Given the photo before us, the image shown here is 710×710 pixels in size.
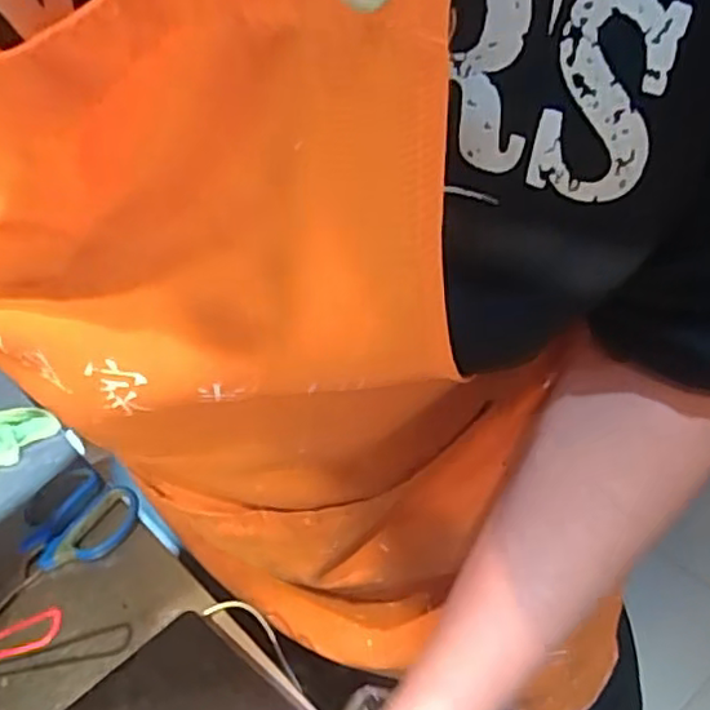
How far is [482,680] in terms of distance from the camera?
318mm

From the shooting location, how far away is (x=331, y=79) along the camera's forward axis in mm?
224

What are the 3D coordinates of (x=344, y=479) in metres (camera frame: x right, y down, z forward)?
(-0.005, 0.074, 0.433)

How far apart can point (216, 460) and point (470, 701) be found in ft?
0.582

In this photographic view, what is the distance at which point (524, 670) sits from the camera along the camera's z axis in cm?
32.0

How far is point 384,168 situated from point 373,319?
0.055 meters

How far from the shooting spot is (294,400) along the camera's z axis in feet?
1.156

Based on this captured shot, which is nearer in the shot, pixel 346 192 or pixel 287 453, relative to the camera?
pixel 346 192

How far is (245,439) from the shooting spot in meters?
0.379

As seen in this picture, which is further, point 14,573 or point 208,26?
point 14,573

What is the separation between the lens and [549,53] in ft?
0.732

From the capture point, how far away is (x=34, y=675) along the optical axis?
555 millimetres

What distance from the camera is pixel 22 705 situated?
0.540 metres

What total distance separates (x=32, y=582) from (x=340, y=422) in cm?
38.0

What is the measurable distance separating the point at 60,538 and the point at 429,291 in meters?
0.502

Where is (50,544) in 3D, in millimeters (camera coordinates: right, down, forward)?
(-251, 162, 645)

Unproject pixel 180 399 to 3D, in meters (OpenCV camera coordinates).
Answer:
(-0.068, 0.021, 0.314)

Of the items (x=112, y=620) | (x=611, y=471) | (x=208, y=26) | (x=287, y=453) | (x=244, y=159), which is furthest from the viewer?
(x=112, y=620)

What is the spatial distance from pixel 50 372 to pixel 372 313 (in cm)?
14.8

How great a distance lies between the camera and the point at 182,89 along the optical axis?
237 mm

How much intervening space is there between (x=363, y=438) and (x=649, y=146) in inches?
8.81

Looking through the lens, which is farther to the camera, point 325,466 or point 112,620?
point 112,620

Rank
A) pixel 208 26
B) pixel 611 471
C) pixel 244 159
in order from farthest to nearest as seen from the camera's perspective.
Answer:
pixel 611 471 → pixel 244 159 → pixel 208 26
